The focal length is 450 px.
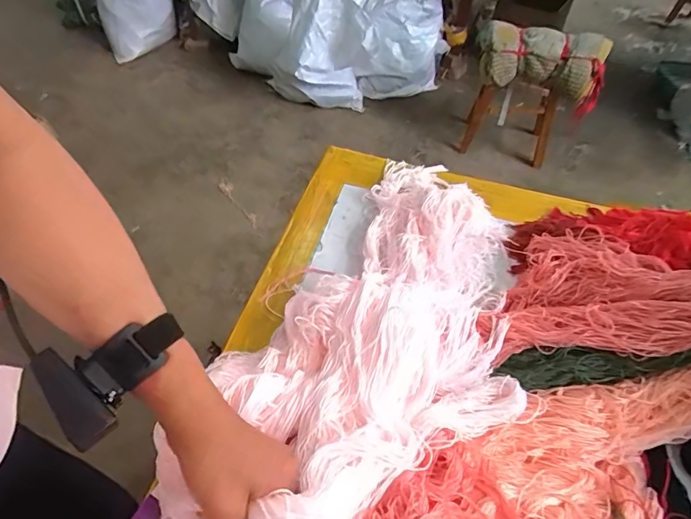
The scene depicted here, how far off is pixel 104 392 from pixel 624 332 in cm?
45.5

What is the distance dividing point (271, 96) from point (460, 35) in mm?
887

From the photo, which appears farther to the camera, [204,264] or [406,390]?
[204,264]

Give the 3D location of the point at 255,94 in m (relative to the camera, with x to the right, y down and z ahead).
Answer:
(-0.413, -0.759, 2.066)

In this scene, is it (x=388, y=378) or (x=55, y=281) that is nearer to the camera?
(x=55, y=281)

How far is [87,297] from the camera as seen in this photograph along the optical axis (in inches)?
11.48

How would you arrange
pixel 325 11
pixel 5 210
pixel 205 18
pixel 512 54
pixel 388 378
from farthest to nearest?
pixel 205 18 > pixel 325 11 > pixel 512 54 > pixel 388 378 > pixel 5 210

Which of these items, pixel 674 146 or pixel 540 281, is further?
pixel 674 146

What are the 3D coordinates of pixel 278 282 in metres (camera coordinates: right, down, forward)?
(-0.079, 0.027, 0.532)

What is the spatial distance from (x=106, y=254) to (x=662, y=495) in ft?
1.607

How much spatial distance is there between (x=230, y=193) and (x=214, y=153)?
0.994 ft

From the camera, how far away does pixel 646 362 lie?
42.9 cm

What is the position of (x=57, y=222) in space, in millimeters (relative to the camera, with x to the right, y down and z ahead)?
(-181, -23, 282)

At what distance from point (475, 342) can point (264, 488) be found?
24.5cm

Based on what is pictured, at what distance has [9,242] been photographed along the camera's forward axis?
0.924 ft

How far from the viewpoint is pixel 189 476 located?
0.308m

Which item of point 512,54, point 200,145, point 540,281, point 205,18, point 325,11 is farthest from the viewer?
point 205,18

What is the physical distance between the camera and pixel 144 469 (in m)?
1.024

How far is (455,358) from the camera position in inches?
17.46

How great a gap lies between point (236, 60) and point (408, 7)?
0.871 meters

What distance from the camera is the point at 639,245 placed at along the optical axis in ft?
1.680

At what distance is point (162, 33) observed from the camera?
7.379ft

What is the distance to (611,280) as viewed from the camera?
0.481 metres
